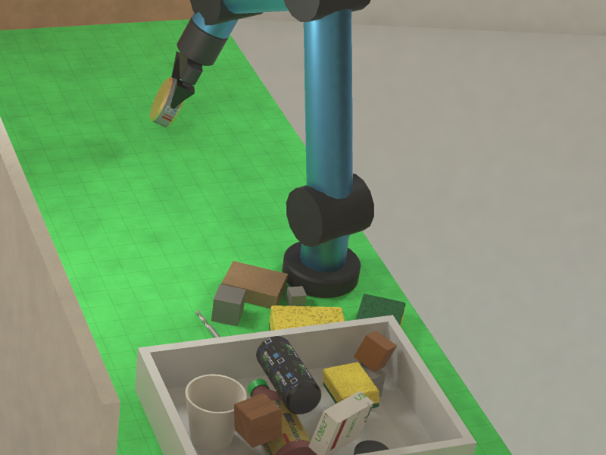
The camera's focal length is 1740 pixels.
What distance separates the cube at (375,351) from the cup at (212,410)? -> Around 26 cm
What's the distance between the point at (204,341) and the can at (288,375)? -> Around 16 cm
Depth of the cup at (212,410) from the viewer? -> Around 247 cm
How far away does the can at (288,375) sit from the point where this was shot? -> Around 242 cm
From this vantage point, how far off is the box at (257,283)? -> Around 274 cm
